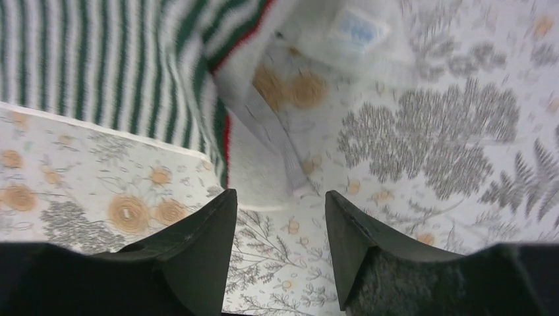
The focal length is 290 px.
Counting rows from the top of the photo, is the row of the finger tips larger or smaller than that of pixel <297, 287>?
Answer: smaller
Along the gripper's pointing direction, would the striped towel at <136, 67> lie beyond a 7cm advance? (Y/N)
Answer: Y
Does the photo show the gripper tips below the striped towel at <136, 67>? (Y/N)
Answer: Y
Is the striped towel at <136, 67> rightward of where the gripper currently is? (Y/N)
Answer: N
